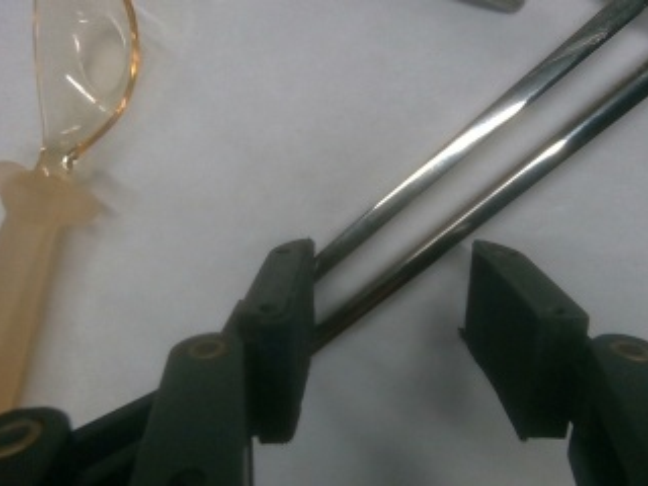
Question: Depth-wise, which is further back, pixel (288, 377) or the amber plastic spoon seen at (75, 82)?
a) pixel (288, 377) b) the amber plastic spoon seen at (75, 82)
Answer: b

Question: Compute the depth of pixel (39, 389) in camera coordinates.
a) 73 mm b) 122 mm c) 203 mm d) 44 mm
Answer: b

Question: I want to know how far the amber plastic spoon seen at (75, 82) is from pixel (288, 377).
a) 98 mm b) 154 mm c) 240 mm
Answer: a

Question: How far away does pixel (39, 67) sit from the point where this was shot?
a) 254 mm b) 118 mm c) 547 mm d) 1176 mm
Answer: b

Question: how far is pixel (519, 442) from pixel (39, 389) in real life
a) 221 mm b) 383 mm c) 664 mm d) 128 mm
Answer: d

Question: How far back from the lens is pixel (75, 359)?
a) 241 mm b) 121 mm
Answer: b

Question: How much distance separates the camera from pixel (53, 369)?
a) 121 mm b) 76 mm c) 194 mm
Answer: a

